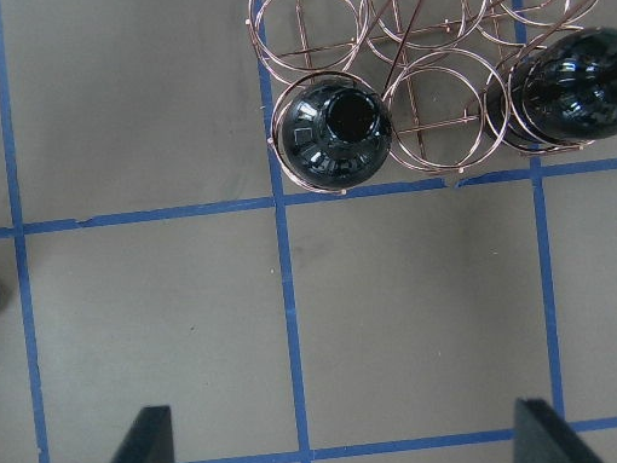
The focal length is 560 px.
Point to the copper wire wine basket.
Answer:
[416,27]

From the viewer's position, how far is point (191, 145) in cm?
51.4

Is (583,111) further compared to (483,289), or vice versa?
(483,289)

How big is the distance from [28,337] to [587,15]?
0.600 meters

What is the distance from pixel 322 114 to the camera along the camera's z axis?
0.266 m

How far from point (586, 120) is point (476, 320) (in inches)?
9.12

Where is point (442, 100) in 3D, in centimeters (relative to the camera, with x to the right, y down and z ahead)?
(12.3, -12.0, 50.9)

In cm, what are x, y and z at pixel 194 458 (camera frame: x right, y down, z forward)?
(-10.7, 21.3, 53.4)

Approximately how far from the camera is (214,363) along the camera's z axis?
52.7 cm

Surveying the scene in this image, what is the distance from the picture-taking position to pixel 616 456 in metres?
0.532

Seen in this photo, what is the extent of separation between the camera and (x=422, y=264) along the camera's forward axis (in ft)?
1.707

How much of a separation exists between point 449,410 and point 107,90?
435 millimetres

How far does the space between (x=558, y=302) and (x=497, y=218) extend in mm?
96

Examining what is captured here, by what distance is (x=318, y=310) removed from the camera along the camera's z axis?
0.524m

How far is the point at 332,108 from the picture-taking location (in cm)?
25.9

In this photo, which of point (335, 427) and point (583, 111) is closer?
point (583, 111)

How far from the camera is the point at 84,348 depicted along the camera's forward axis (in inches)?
20.74
